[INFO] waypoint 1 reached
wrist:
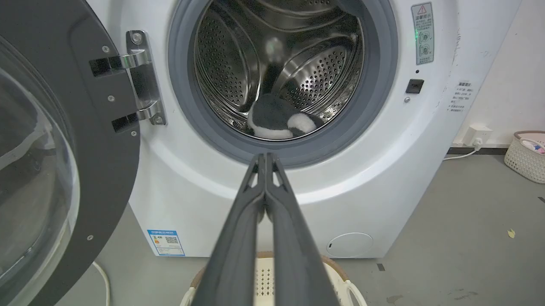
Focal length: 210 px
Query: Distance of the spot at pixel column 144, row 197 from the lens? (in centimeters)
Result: 42.1 cm
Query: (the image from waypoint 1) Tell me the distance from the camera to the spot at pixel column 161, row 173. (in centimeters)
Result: 38.7 cm
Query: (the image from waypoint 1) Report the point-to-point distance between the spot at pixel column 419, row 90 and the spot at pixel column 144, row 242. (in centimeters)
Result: 75.2 cm
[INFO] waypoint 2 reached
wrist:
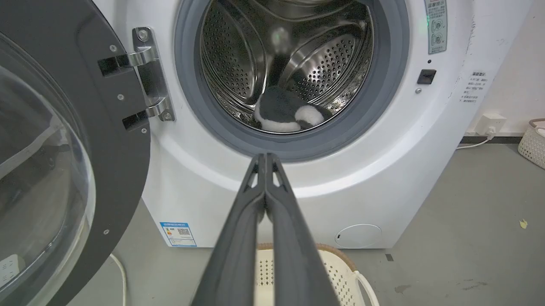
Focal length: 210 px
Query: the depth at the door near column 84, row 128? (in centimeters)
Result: 23.0 cm
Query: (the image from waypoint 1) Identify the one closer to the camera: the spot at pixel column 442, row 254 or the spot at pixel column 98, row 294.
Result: the spot at pixel column 98, row 294
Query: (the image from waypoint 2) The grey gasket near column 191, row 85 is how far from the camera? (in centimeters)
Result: 31.9 cm
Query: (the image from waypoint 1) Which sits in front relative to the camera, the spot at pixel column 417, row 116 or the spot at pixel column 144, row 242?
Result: the spot at pixel column 417, row 116
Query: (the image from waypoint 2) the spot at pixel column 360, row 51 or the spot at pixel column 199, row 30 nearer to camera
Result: the spot at pixel column 199, row 30
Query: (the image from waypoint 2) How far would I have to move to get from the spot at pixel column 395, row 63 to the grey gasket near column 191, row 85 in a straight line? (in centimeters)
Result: 30.6 cm
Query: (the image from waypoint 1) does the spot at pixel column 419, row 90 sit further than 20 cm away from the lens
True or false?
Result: true
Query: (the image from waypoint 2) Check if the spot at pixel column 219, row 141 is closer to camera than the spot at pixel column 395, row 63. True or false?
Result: false
